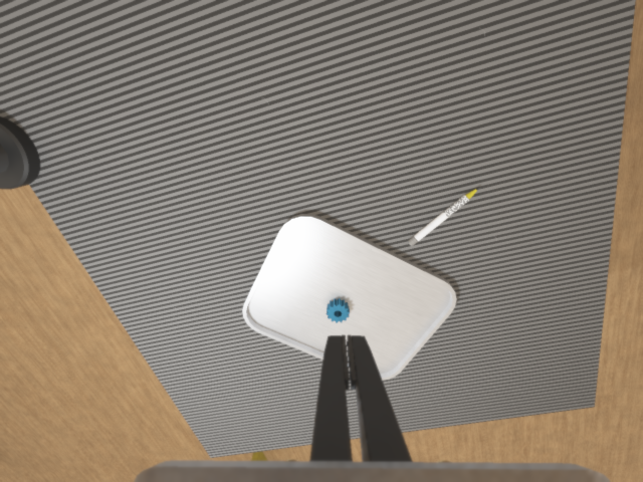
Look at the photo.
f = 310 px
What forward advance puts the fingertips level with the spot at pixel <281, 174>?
Roughly 28.5 cm.
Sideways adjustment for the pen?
Something like 14.2 cm right.
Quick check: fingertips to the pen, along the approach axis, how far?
Around 26.8 cm to go.
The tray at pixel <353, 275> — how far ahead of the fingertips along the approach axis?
27.8 cm.
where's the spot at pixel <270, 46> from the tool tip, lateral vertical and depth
Travel 6.8 cm left, 15.3 cm up and 28.5 cm forward.
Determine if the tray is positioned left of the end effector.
Nope
